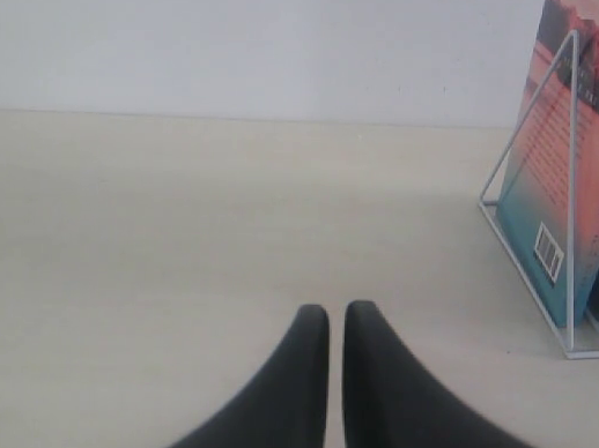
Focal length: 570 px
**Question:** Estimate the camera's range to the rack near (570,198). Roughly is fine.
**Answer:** ~39 centimeters

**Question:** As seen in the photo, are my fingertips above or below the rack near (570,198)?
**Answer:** below

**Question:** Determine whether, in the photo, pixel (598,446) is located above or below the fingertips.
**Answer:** below

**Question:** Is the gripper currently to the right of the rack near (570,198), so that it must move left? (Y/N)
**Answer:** N

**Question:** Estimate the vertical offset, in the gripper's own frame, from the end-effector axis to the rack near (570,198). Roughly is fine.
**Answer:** 5 centimeters down

